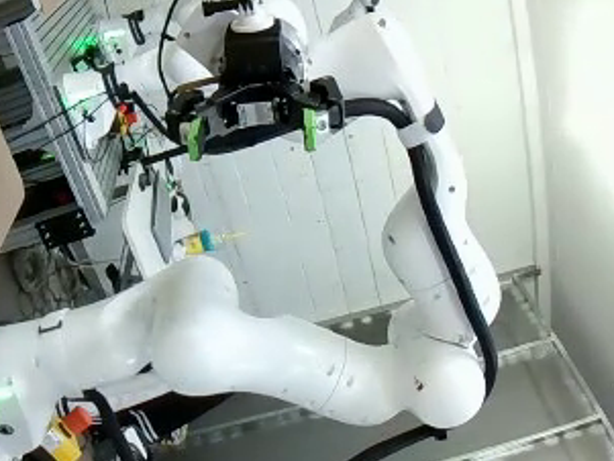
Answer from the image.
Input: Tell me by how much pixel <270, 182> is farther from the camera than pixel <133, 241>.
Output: ~1.89m
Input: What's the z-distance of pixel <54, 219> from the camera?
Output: ~1.98m
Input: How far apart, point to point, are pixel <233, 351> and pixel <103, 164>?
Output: ~1.41m
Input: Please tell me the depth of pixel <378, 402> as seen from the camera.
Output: ~0.92m
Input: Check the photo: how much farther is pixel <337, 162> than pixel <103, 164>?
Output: ~1.80m
